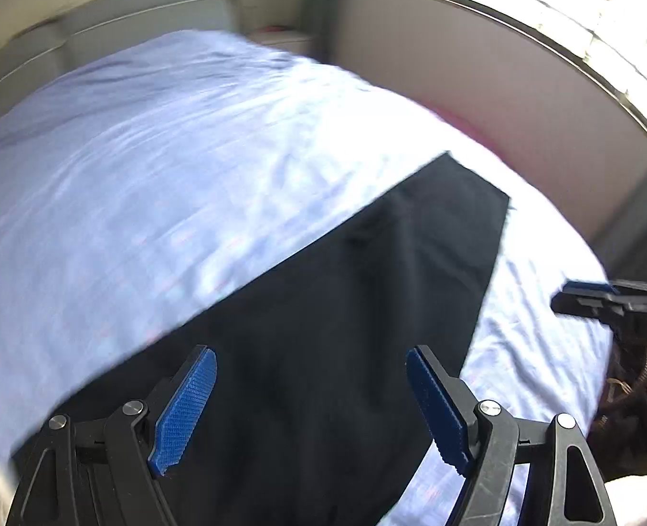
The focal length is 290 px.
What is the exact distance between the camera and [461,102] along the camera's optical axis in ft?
4.195

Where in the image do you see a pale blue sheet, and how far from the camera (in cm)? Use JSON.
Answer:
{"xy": [147, 176], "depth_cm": 42.0}

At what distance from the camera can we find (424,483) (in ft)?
0.776

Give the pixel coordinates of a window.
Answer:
(577,29)

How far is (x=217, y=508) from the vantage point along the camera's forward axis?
0.185 m

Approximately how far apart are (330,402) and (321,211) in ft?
0.866

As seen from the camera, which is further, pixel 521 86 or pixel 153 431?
pixel 521 86

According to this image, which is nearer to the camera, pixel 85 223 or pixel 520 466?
pixel 520 466

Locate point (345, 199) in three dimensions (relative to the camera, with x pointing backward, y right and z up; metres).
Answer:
(-0.444, 0.034, 0.098)

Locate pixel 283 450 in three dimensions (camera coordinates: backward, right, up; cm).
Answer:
(-23.0, -3.6, -17.4)

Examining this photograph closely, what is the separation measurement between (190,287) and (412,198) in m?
0.367

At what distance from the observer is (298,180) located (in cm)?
45.8

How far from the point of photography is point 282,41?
144.8cm

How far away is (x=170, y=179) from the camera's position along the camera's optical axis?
0.423 meters

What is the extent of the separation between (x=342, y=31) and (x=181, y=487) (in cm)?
216.3

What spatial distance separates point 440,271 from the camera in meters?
0.390

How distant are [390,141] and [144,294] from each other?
53.7 cm

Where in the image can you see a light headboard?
(132, 19)

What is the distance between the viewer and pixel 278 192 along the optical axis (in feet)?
1.430

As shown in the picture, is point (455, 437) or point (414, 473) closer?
point (455, 437)
